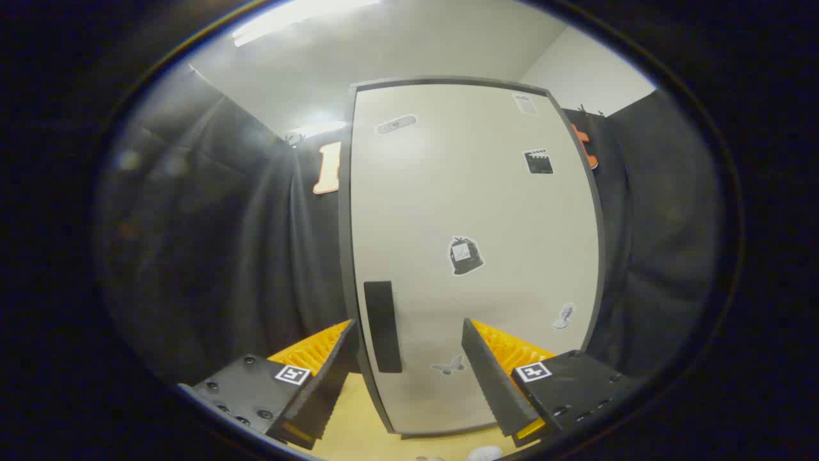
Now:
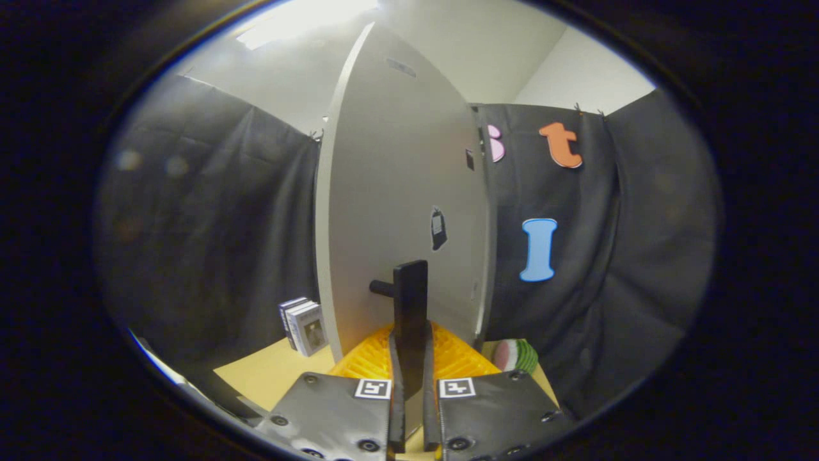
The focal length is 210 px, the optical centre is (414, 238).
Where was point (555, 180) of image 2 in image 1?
hidden
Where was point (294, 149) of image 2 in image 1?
[267, 154]
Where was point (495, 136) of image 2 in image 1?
hidden
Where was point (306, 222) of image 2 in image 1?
[285, 245]
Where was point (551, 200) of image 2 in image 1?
hidden
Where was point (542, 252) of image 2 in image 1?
hidden
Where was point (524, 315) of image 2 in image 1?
hidden
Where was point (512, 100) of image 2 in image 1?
hidden
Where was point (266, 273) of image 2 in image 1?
[244, 313]
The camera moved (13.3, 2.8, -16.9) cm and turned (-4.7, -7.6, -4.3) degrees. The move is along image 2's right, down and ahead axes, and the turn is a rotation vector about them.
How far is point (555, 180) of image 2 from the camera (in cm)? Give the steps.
In image 1: hidden, so can't triangulate
Depth by eye ≈ 64.3 cm
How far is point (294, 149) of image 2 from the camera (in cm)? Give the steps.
In image 1: (267, 154)
Lens distortion: too large to triangulate
Depth by eye ≈ 88.4 cm
